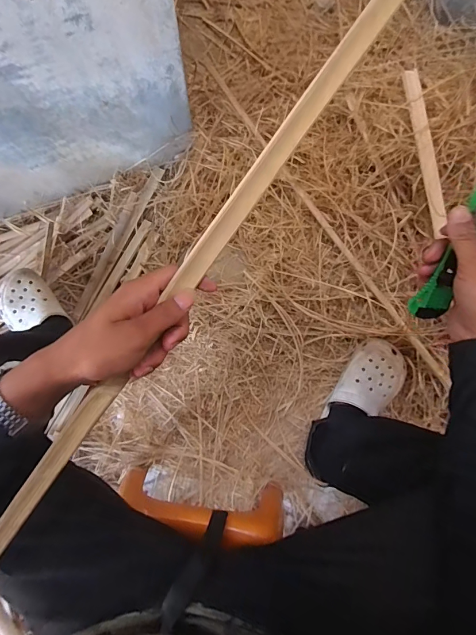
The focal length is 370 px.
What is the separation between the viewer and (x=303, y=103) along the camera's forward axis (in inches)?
11.86

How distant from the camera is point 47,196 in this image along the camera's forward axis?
2.660 feet

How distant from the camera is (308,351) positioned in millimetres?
808

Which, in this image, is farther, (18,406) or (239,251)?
(239,251)

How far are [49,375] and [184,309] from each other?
115 mm

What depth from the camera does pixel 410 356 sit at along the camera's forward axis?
0.759 metres

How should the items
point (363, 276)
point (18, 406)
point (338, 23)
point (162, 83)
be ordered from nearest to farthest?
point (18, 406)
point (162, 83)
point (363, 276)
point (338, 23)

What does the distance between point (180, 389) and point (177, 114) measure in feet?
1.911

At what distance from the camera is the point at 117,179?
0.831 metres

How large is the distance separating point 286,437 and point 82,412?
579 mm

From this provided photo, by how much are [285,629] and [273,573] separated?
0.053m

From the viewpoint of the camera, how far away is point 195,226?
0.800 m

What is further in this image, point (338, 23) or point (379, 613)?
point (338, 23)

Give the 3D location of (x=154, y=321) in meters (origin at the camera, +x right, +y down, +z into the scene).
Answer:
(-0.066, 0.001, 0.288)

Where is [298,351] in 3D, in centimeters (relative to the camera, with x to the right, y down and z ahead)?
(12.1, 6.3, 78.4)

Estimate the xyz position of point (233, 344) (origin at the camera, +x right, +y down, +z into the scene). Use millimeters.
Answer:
(-13, 51, 797)

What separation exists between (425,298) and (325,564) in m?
0.354

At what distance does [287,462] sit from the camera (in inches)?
32.22

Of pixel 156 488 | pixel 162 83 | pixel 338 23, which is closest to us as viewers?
pixel 162 83

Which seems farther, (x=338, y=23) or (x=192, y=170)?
(x=338, y=23)

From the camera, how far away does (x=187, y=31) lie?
37.68 inches

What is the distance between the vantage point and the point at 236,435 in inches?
31.73

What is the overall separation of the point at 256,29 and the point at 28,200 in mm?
782
